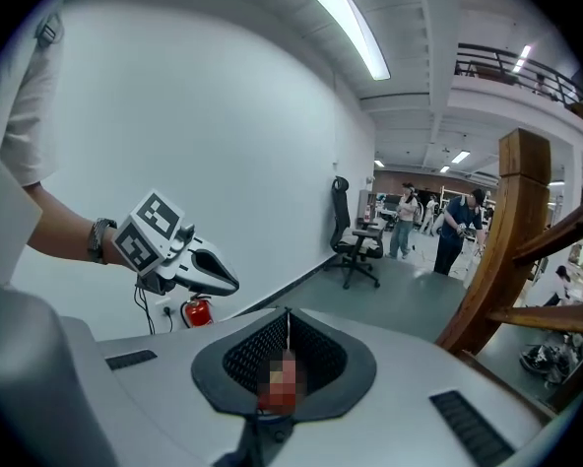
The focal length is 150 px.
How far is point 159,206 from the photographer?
0.16 metres

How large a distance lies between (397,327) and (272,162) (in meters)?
1.62

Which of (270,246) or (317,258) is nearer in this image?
(270,246)

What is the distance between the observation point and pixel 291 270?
4.517 feet

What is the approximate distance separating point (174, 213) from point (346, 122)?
215.1 cm

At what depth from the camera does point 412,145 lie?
319.5 centimetres

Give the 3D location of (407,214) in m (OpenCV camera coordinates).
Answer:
(2.185, -0.365, 2.392)

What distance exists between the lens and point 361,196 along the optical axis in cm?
239.6

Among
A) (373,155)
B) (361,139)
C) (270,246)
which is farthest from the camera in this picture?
(373,155)

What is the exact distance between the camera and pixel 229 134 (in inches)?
26.93

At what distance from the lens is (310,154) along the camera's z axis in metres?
1.21

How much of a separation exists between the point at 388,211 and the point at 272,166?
16.667ft

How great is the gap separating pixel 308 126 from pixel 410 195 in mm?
2371

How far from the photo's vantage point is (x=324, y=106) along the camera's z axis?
47.60 inches

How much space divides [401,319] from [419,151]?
5.11 m

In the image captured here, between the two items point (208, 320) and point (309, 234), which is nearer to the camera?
point (208, 320)

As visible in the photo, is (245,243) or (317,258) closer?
(245,243)

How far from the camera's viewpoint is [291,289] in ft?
4.73

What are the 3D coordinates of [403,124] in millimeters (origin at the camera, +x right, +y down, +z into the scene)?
(2430, -2371, 2347)

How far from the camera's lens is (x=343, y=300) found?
1.34m

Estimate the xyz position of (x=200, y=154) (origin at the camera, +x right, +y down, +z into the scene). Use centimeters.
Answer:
(-44.1, -38.6, 60.7)

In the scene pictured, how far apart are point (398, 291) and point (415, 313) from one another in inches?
14.63

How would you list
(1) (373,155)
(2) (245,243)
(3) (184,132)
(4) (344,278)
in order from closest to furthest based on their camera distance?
(3) (184,132) → (2) (245,243) → (4) (344,278) → (1) (373,155)
